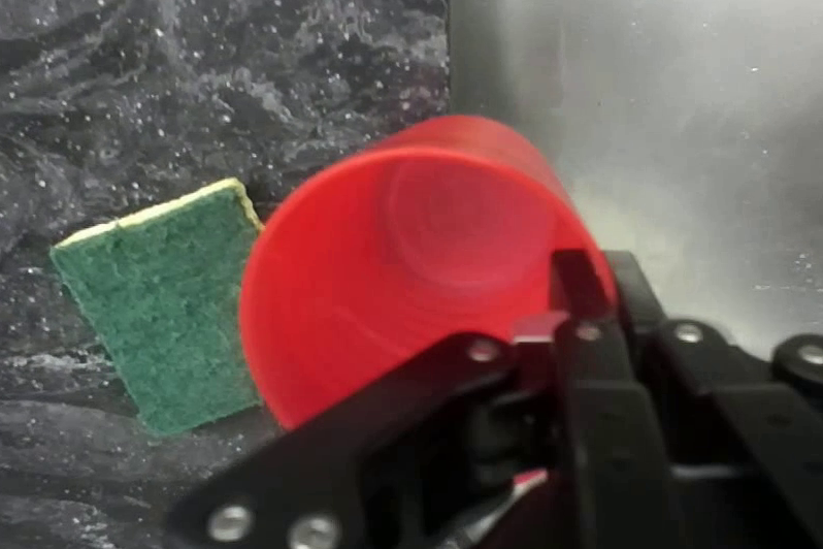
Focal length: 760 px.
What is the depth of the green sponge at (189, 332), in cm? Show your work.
Actual size ~ 8.2 cm
Endpoints: (145, 209), (220, 418)
Size in the image = sqrt((220 - 145)**2 + (418 - 209)**2) = 222 px
Distance from the camera = focal length * actual size / size in the image = 760 * 8.2 / 222 = 28.1 cm
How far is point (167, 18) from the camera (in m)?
0.243
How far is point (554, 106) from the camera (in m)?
0.395
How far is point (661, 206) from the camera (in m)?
0.410
